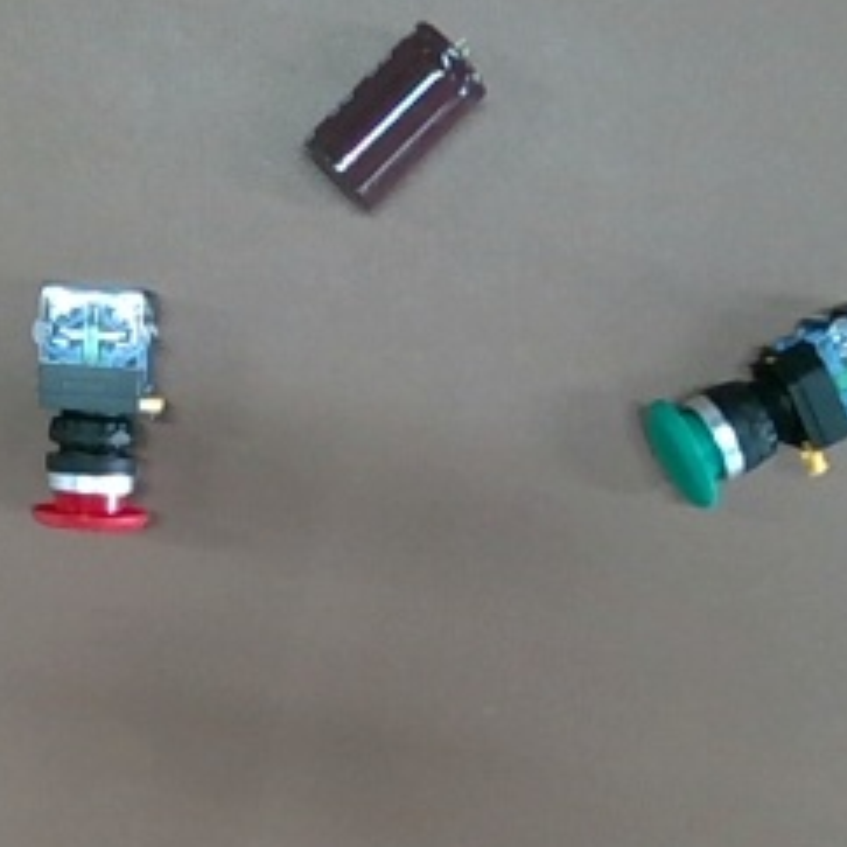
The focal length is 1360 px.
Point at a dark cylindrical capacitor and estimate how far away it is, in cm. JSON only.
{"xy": [404, 110], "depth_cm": 40.8}
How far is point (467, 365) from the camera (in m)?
0.449
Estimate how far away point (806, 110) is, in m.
0.425
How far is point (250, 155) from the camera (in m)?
0.436
